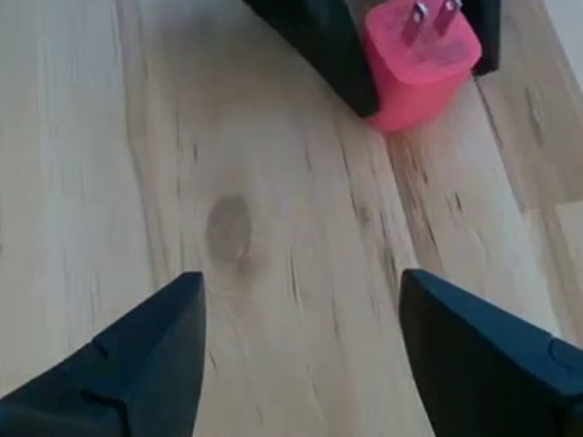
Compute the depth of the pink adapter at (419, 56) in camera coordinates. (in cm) 18.3 cm
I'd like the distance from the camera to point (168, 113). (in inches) 8.3 in
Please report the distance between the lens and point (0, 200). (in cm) 19.4 cm
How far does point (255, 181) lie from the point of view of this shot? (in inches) 8.1 in
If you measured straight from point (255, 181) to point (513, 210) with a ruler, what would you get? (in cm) 9.9 cm
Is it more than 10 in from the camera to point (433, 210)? No
